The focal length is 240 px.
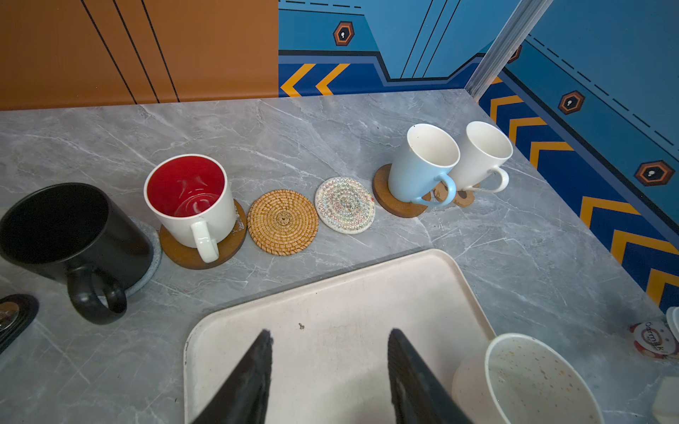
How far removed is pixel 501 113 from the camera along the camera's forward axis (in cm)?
67.9

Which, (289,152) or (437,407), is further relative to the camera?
(289,152)

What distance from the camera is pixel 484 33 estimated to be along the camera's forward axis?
0.60 m

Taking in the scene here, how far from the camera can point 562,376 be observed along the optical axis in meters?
0.22

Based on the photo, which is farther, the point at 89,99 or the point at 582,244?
the point at 582,244

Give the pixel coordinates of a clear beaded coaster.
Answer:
[344,205]

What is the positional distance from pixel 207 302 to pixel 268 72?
16.81 inches

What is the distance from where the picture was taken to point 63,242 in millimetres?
259

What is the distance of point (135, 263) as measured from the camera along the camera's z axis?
0.27 meters

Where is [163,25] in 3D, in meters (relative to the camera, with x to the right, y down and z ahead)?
(-0.271, -0.276, 0.384)

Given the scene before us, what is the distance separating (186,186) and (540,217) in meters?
0.64

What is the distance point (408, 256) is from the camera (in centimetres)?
36.2

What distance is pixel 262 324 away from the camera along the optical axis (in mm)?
292

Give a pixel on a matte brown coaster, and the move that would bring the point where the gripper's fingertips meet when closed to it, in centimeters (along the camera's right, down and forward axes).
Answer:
(389, 201), offset (10.3, -6.0, 32.1)

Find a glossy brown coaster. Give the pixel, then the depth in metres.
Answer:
[184,253], 0.309 metres

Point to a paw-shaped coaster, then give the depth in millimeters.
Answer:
[462, 198], 458 millimeters

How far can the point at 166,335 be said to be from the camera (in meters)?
0.27

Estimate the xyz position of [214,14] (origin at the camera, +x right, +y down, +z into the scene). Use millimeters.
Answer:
(-194, -300, 394)

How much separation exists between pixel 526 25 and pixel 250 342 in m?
0.85

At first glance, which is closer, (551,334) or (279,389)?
(279,389)

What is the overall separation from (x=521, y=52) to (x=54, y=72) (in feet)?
3.21
